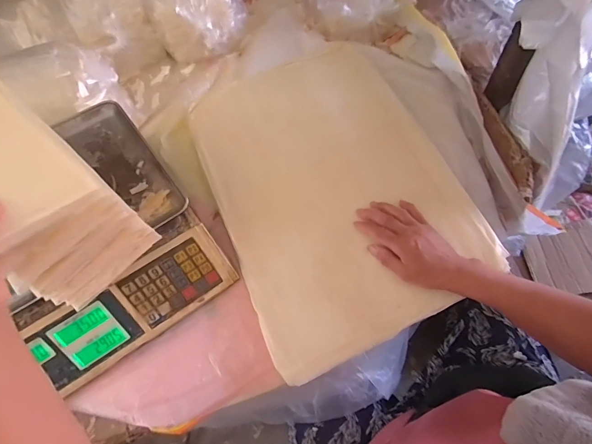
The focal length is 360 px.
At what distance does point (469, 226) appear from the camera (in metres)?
0.490

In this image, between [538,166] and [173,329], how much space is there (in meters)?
0.574

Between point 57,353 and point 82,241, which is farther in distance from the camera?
point 57,353

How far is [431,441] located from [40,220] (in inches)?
16.64

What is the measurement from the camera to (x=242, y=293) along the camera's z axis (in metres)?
0.524

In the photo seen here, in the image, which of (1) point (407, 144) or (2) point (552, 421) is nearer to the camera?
(2) point (552, 421)

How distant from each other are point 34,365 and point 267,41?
0.640 m

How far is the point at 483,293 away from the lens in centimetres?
39.9

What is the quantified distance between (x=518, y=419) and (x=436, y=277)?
0.633 ft

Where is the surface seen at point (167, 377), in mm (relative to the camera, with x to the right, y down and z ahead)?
(-163, 201, 480)

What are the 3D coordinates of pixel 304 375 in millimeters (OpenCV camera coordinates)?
(12, 191, 443)

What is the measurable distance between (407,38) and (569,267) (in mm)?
731

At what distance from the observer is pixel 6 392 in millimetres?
267

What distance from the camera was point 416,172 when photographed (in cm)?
53.8

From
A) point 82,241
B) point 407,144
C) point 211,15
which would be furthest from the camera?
point 211,15

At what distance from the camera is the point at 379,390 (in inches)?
19.98

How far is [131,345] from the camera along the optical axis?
49.0 centimetres

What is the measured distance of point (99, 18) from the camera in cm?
65.7

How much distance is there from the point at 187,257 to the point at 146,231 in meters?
0.074

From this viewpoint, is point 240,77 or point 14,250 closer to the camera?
point 14,250

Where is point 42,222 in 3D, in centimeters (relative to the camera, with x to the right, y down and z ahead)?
(-22.6, 0.1, 34.6)

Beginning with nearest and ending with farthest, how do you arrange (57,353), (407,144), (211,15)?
(57,353)
(407,144)
(211,15)

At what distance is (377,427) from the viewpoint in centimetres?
50.9
